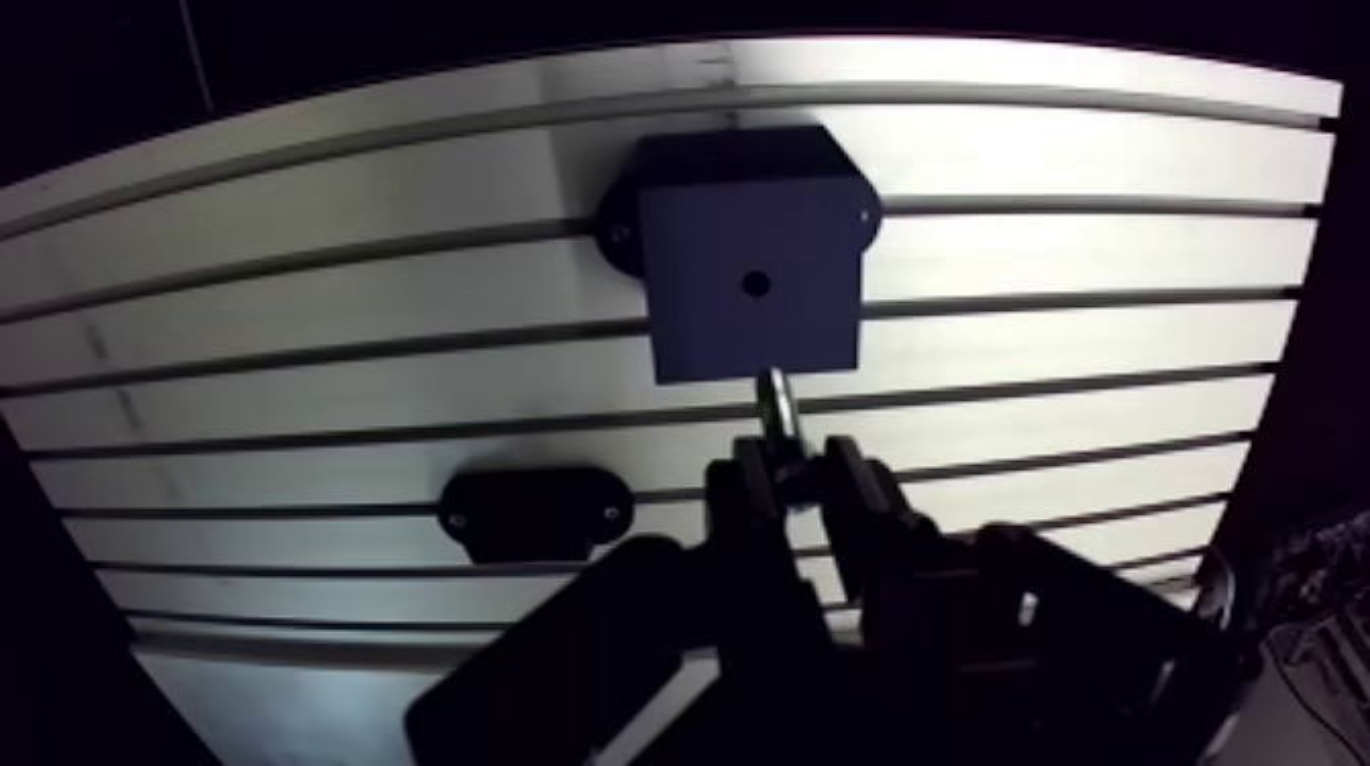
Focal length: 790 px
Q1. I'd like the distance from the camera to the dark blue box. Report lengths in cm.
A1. 25.4

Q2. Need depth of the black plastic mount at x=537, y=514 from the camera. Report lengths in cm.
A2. 39.5

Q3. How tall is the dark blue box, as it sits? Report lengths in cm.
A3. 7.0

